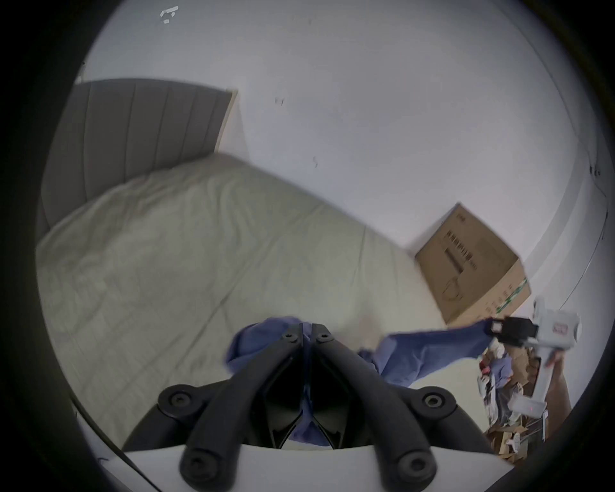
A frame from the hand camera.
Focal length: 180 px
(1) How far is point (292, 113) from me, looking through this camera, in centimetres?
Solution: 80.5 centimetres.
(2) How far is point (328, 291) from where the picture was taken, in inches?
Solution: The camera is 19.5 inches from point (328, 291).
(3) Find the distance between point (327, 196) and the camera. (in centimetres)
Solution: Roughly 104.8 centimetres from the viewpoint.
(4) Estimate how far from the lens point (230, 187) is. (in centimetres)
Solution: Somewhere near 66.1 centimetres.
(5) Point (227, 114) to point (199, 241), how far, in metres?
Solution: That's roughly 0.861 metres.
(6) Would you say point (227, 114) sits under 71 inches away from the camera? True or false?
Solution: True.
